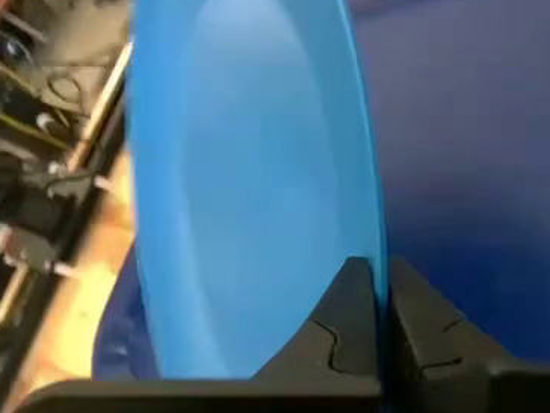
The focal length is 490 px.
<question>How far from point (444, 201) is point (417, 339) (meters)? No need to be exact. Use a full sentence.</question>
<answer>A string stretched from point (417, 339) to point (444, 201) would measure 0.20 meters.</answer>
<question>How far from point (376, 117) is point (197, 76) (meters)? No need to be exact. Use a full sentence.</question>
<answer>A string stretched from point (197, 76) to point (376, 117) would measure 0.17 meters.</answer>
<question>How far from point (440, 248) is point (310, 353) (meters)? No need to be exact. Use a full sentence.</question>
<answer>A string stretched from point (310, 353) to point (440, 248) would measure 0.20 meters.</answer>
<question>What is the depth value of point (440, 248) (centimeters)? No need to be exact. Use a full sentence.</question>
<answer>Looking through the camera, point (440, 248) is about 25 centimeters away.</answer>
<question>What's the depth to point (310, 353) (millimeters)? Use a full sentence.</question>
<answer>The estimated depth of point (310, 353) from the camera is 64 millimeters.</answer>
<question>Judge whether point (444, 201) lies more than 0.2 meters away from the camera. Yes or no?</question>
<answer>Yes.</answer>
